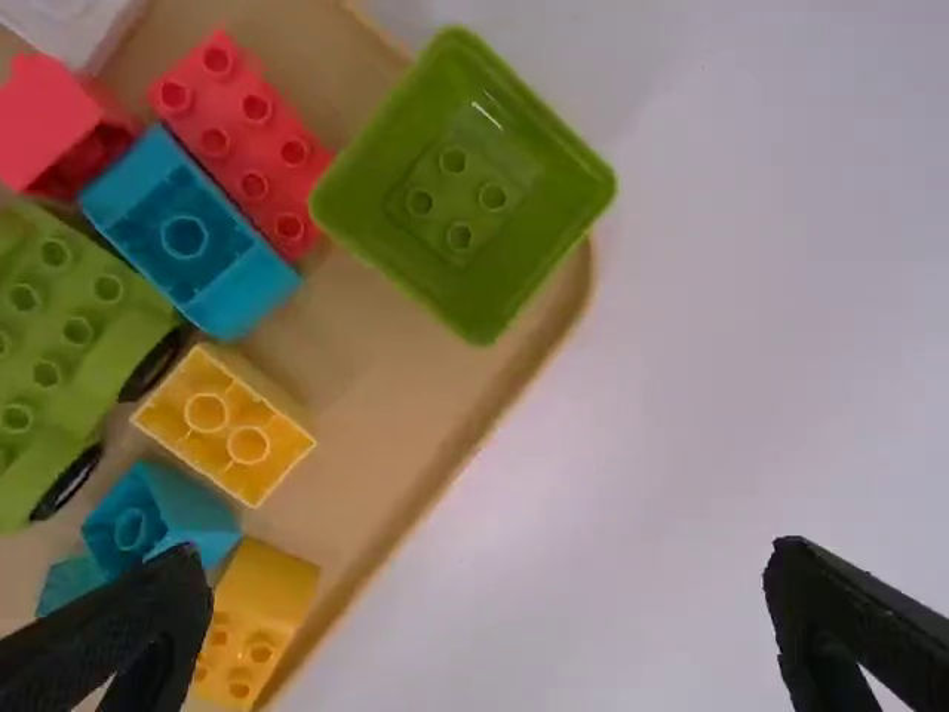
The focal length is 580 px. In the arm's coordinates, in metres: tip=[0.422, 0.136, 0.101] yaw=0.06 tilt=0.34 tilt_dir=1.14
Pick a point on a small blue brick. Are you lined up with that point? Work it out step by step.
Small blue brick: at (166, 215)
Where the gripper would land: (435, 401)
Offset right in the picture ≈ -0.080 m
Offset up in the picture ≈ 0.066 m
Picture right, in the arm's axes = (cos(yaw), sin(yaw)) = (cos(0.06), sin(0.06)) = (0.998, 0.060)
Picture up, in the arm's axes = (-sin(yaw), cos(yaw)) = (-0.060, 0.998)
Move = offset right × picture right + offset up × picture up = -0.080 × (0.998, 0.060) + 0.066 × (-0.060, 0.998) = (-0.084, 0.061) m
Target = tip + move = (0.422, 0.136) + (-0.084, 0.061) = (0.338, 0.197) m
Length of the move = √((-0.084)² + 0.061²) = 0.104 m
Lined up (within 0.02 m)? 0.104 ≥ 0.02, so no
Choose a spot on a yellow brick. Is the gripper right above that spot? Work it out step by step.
Yellow brick: at (218, 414)
Where the gripper would land: (435, 401)
Offset right in the picture ≈ -0.071 m
Offset up in the picture ≈ 0.003 m
Picture right, in the arm's axes = (cos(yaw), sin(yaw)) = (cos(0.06), sin(0.06)) = (0.998, 0.060)
Picture up, in the arm's axes = (-sin(yaw), cos(yaw)) = (-0.060, 0.998)
Move = offset right × picture right + offset up × picture up = -0.071 × (0.998, 0.060) + 0.003 × (-0.060, 0.998) = (-0.071, -0.001) m
Target = tip + move = (0.422, 0.136) + (-0.071, -0.001) = (0.351, 0.135) m
Length of the move = √((-0.071)² + (-0.001)²) = 0.071 m
Lined up (within 0.02 m)? 0.071 ≥ 0.02, so no
